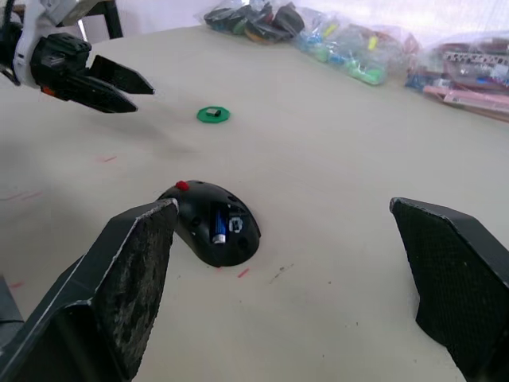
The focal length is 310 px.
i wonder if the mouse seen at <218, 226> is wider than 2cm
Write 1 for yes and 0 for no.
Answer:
1
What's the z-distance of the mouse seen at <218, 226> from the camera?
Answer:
Approximately 257mm.
